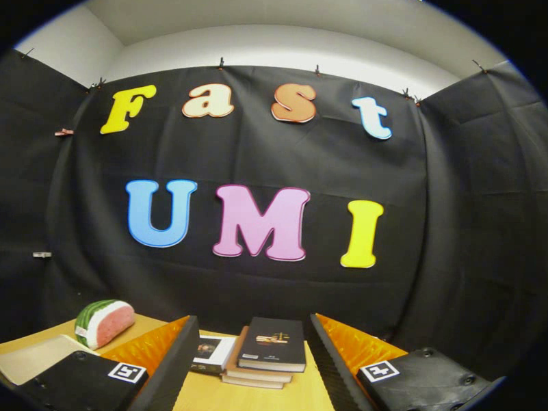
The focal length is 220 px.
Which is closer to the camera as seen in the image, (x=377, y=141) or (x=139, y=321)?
(x=139, y=321)

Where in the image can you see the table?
(252, 402)

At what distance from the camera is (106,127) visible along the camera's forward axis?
909 mm

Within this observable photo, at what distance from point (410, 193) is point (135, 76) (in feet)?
5.546

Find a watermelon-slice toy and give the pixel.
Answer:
(105, 323)

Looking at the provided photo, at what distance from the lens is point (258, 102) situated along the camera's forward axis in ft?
3.074

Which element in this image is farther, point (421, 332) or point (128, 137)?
point (128, 137)

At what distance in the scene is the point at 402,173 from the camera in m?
0.917

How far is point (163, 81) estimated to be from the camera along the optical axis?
954 mm

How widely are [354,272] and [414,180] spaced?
22.65 inches

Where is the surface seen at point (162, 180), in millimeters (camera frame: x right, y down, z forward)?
(-471, -130, 871)

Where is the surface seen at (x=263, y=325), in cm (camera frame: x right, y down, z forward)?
(-2.7, 41.2, 58.2)

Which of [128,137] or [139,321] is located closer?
[139,321]

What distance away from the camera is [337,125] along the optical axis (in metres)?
0.940

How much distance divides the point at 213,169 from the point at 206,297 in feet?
1.963

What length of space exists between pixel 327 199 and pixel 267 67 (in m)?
0.851

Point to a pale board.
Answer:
(33, 358)

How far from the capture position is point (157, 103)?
3.048ft

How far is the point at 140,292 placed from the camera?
30.52 inches

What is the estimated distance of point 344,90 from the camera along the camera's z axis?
97.1 centimetres
